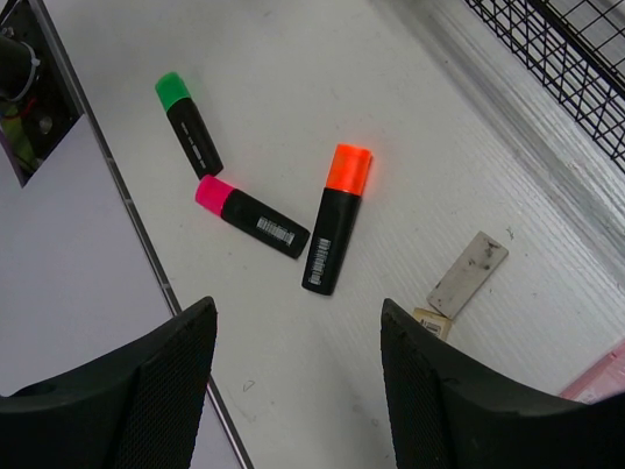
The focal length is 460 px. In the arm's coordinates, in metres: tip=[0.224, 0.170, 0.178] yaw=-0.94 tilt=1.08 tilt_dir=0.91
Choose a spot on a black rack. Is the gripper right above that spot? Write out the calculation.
Black rack: pixel (596, 52)
Where the gripper would land: (421, 313)
Offset right in the picture ≈ 0.107 m
Offset up in the picture ≈ 0.150 m
Picture right, in the arm's axes = (cos(yaw), sin(yaw)) = (cos(-0.94), sin(-0.94)) = (0.590, -0.808)
Picture up, in the arm's axes = (-sin(yaw), cos(yaw)) = (0.808, 0.590)
Move = offset right × picture right + offset up × picture up = 0.107 × (0.590, -0.808) + 0.150 × (0.808, 0.590) = (0.184, 0.002) m
Goal = tip + move = (0.224, 0.170) + (0.184, 0.002) = (0.408, 0.172) m
Distance to move = √(0.184² + 0.002²) = 0.184 m
Lined up (within 0.02 m)? 0.184 ≥ 0.02, so no
